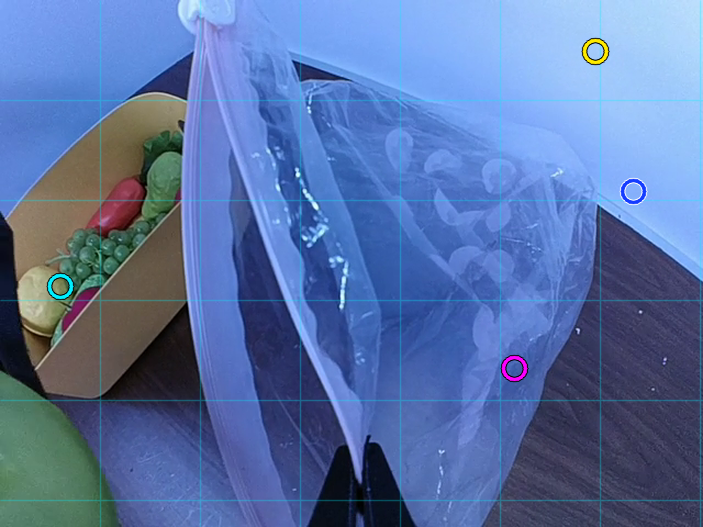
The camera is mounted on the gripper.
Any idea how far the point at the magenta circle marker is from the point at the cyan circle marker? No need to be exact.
~46 centimetres.
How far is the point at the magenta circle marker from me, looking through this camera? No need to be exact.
~29 centimetres.
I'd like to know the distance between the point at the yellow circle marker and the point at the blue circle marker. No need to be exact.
~17 centimetres.
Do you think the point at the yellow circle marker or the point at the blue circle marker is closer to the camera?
The point at the yellow circle marker.
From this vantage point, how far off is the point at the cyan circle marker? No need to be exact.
~31 centimetres.
